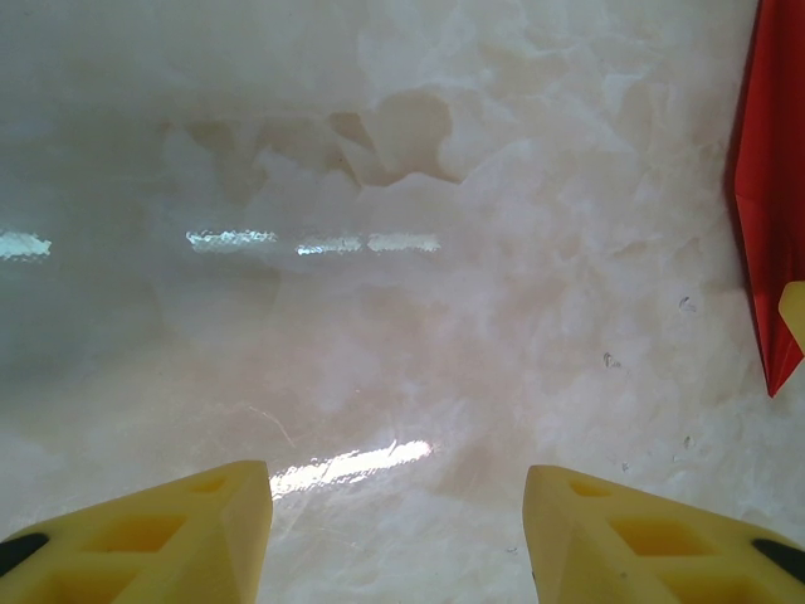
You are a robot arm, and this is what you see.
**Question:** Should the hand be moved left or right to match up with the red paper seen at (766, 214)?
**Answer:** Right

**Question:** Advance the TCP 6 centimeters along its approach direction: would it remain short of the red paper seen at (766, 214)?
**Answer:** Yes

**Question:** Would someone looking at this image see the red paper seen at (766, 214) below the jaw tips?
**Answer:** No

